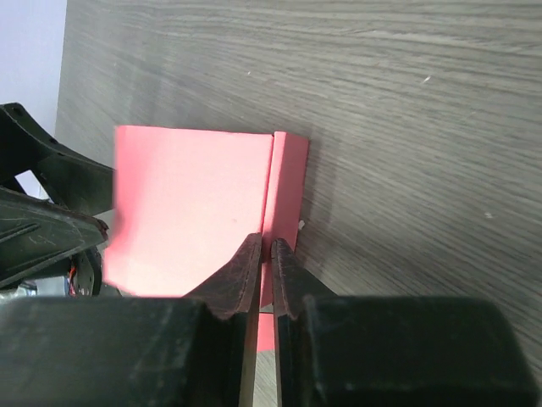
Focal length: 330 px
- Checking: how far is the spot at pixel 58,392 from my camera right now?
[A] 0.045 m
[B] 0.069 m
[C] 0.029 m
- C
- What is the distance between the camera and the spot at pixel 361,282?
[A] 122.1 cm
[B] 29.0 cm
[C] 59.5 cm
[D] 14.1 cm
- D
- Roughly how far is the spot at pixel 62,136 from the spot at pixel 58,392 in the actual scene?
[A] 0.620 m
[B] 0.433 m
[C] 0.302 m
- A
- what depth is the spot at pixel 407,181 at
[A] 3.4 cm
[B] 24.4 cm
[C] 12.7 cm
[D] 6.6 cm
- C
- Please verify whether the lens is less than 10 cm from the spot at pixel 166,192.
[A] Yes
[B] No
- B
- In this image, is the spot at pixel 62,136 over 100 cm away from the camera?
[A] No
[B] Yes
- A
